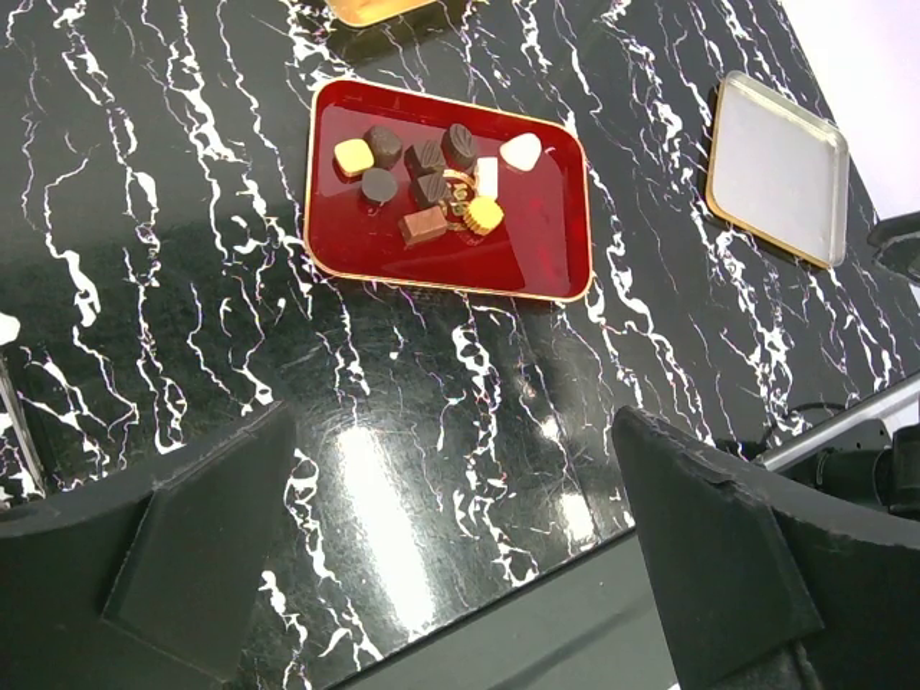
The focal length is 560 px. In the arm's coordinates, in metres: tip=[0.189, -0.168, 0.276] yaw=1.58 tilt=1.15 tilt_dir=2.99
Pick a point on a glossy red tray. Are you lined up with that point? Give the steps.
Glossy red tray: pixel (535, 255)
Going straight down, the gripper lands at: (327, 467)
Offset right in the picture ≈ 0.163 m
Offset up in the picture ≈ 0.186 m
Picture right, in the arm's axes = (cos(yaw), sin(yaw)) = (cos(1.58), sin(1.58)) = (-0.009, 1.000)
Picture up, in the arm's axes = (-sin(yaw), cos(yaw)) = (-1.000, -0.009)
Move = offset right × picture right + offset up × picture up = 0.163 × (-0.009, 1.000) + 0.186 × (-1.000, -0.009) = (-0.187, 0.161) m
New position = tip + move = (0.189, -0.168) + (-0.187, 0.161) = (0.002, -0.007) m
Length of the move = √((-0.187)² + 0.161²) = 0.247 m
Lined up (within 0.02 m)? 0.247 ≥ 0.02, so no
